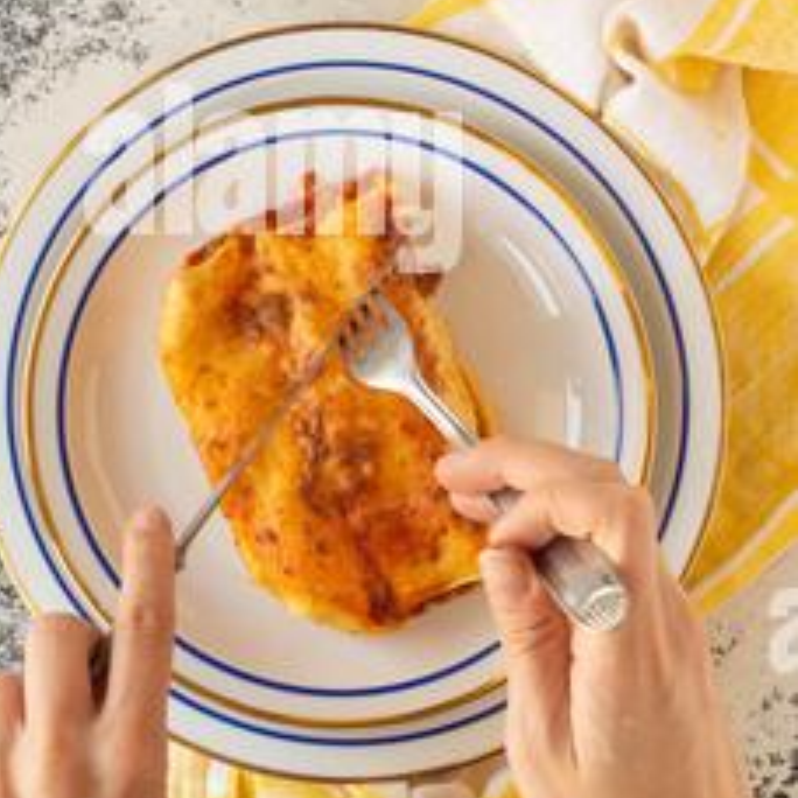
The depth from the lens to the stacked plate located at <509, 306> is one thousand one hundred ten millimetres.
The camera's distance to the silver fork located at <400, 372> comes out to one thousand sixty-six millimetres.
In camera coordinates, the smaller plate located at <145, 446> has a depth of one thousand one hundred nineteen millimetres.
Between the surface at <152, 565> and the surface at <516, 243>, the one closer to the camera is the surface at <152, 565>.
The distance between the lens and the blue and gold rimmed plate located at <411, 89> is one thousand one hundred seven millimetres.
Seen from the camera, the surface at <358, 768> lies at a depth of one thousand eighty-five millimetres.
